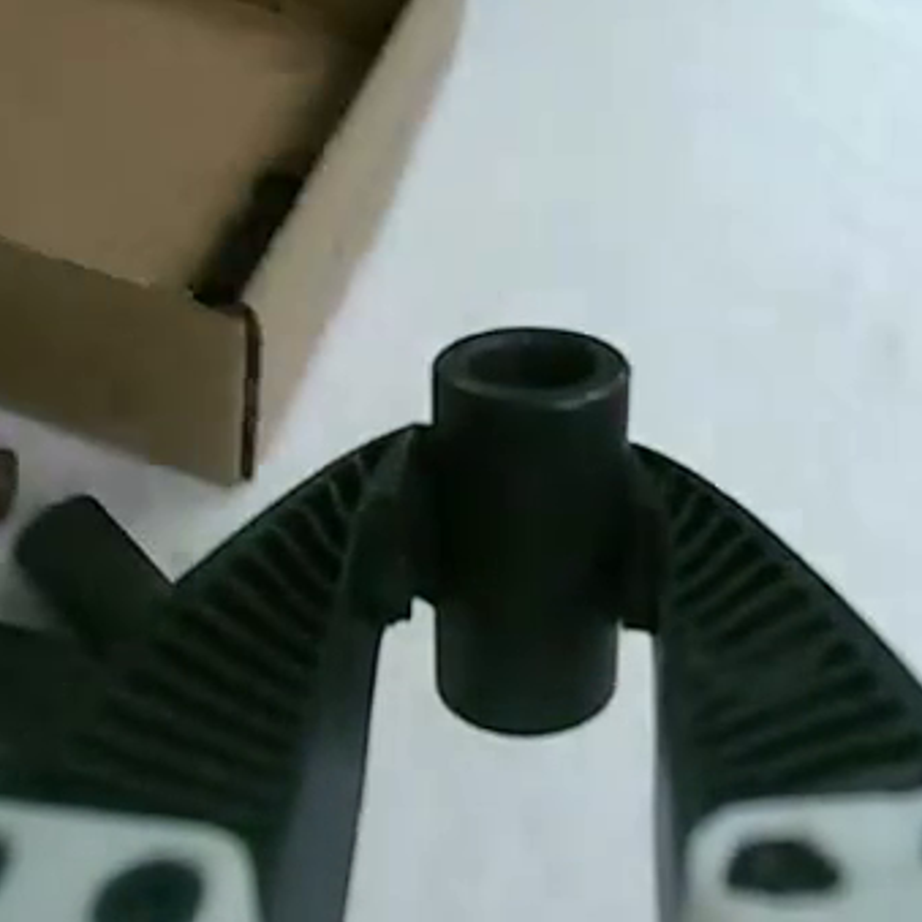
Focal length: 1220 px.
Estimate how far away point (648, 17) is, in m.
0.400
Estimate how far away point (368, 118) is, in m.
0.264
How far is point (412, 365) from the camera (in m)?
0.284
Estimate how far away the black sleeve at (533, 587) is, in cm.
12.4
